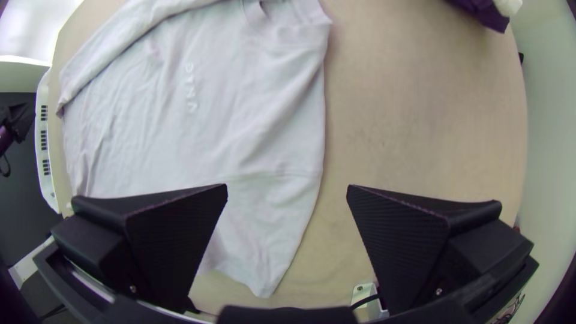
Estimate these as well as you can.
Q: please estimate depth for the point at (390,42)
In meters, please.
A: It's roughly 0.182 m from the lens.
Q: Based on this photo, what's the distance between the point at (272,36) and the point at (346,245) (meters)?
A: My estimate is 0.243 m.
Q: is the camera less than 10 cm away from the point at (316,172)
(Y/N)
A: N
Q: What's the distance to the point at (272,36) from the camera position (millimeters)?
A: 198 mm.
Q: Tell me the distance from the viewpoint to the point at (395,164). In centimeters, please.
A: Roughly 19.2 cm.
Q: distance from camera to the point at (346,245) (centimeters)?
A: Looks like 20.6 cm.
